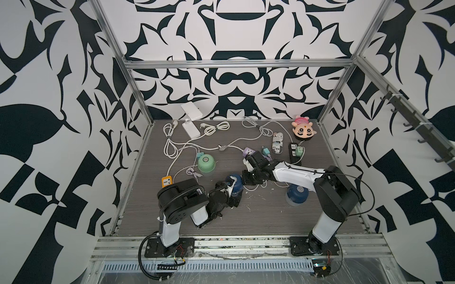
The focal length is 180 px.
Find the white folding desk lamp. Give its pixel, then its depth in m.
(193, 113), 0.910 m
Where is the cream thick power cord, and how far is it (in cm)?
(222, 148), 104.9 cm
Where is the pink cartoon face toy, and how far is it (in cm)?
(302, 129), 106.5 cm
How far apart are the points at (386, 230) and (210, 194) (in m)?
0.770
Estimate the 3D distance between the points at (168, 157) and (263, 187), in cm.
55.3
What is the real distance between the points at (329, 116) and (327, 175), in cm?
81.2
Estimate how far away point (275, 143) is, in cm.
106.0
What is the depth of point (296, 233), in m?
0.795
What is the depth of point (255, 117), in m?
1.249
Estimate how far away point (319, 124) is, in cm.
125.5
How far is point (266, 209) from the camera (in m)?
0.858
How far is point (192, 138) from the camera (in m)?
1.113
